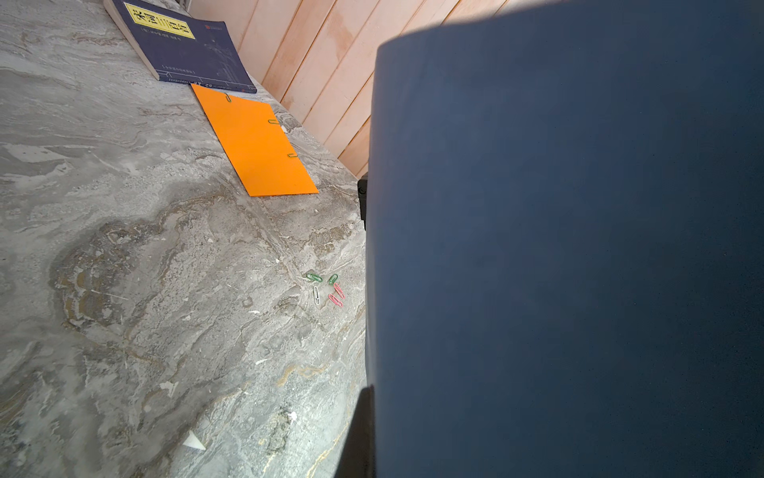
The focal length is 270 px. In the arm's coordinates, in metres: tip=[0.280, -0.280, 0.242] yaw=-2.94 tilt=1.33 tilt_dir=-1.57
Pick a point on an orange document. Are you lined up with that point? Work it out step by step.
Orange document: pixel (266, 163)
Spot straight below the gripper: (203, 474)
Gap right in the picture ≈ -0.064 m (measured parallel to the ground, though from here the point appears right of the landing spot)
Gap up in the picture ≈ 0.384 m
Picture right, in the arm's axes = (cos(yaw), sin(yaw)) = (cos(-2.94), sin(-2.94)) = (-0.980, -0.200)
Picture up, in the arm's axes = (-sin(yaw), cos(yaw)) = (0.200, -0.980)
Move = gap right × picture right + gap up × picture up = -0.064 × (-0.980, -0.200) + 0.384 × (0.200, -0.980) = (0.140, -0.364) m
Goal = tip + move = (0.280, -0.280) + (0.140, -0.364) = (0.420, -0.644) m
Length of the move = √(0.140² + (-0.364)²) = 0.390 m
Lined up (within 0.02 m)? 0.390 ≥ 0.02, so no
